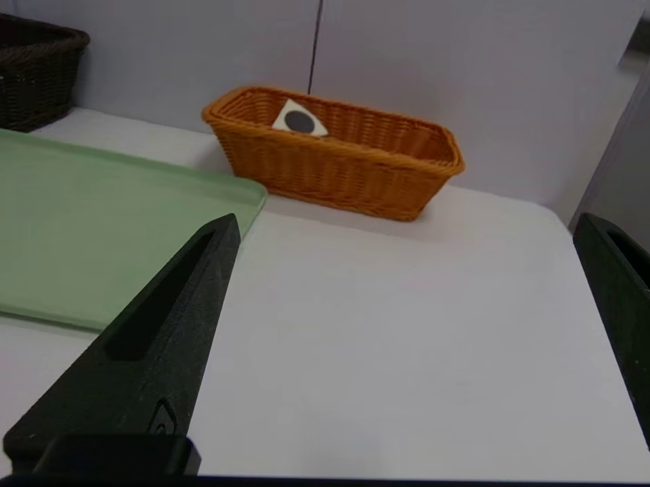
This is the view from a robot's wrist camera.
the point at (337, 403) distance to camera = 11.0 inches
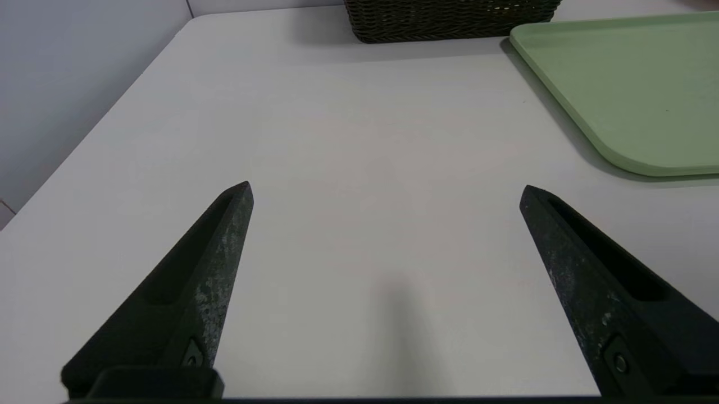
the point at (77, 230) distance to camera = 9.6 inches
